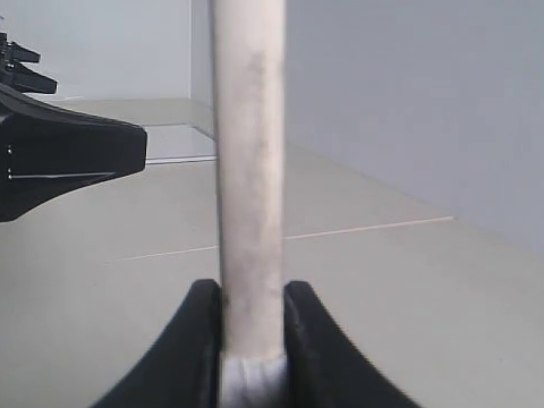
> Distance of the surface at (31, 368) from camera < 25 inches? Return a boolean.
True
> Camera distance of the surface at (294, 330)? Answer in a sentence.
Its depth is about 3.9 inches.
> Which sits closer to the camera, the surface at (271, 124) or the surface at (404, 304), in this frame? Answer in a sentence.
The surface at (271, 124) is in front.
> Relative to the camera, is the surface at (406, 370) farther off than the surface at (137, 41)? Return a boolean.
False
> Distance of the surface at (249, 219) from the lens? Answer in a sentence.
The depth is 3.3 inches.
